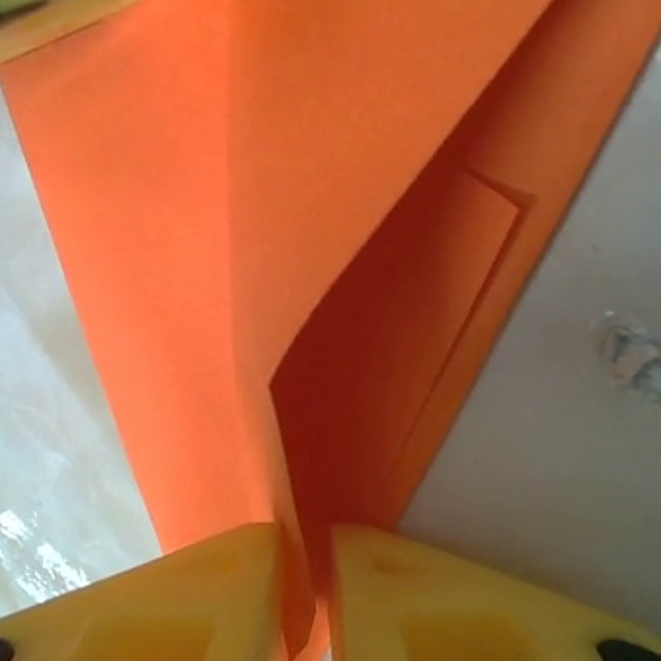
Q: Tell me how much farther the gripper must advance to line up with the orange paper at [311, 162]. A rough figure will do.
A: 12 millimeters
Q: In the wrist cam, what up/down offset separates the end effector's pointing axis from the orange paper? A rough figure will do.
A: 46 millimeters up
